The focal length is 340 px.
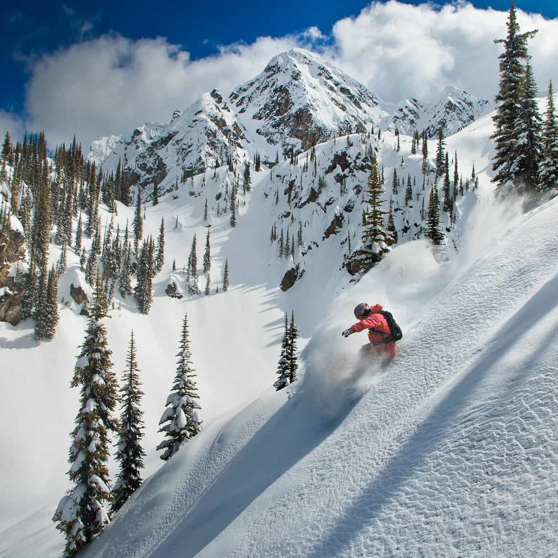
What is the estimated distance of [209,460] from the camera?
10.8 meters

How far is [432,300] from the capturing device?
948 cm

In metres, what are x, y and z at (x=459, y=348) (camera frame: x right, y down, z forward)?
(3.35, 1.29, 6.25)

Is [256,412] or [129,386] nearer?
[256,412]

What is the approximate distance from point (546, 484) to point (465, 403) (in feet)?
5.46

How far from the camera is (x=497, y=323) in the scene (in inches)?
241

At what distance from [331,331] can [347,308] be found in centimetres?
136

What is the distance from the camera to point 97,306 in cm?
1723

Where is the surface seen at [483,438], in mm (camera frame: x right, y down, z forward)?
(2280, 1774, 3752)

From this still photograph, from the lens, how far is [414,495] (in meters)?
3.80

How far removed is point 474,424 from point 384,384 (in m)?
2.99

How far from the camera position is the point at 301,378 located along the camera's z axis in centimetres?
1000

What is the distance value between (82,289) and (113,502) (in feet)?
208

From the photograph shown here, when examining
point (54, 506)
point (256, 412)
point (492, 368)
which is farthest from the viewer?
point (54, 506)

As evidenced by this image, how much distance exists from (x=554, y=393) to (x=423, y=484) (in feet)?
5.70

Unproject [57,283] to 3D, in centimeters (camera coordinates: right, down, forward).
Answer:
(-4717, 95, 7175)

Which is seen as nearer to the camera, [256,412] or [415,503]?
[415,503]

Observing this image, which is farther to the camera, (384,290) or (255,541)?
(384,290)

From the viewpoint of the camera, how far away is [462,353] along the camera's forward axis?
6016mm

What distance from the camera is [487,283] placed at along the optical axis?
25.2 feet

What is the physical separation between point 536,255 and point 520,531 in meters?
6.41

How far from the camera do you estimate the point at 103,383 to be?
56.6 ft

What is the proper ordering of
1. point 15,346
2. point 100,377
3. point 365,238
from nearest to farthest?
point 100,377, point 365,238, point 15,346
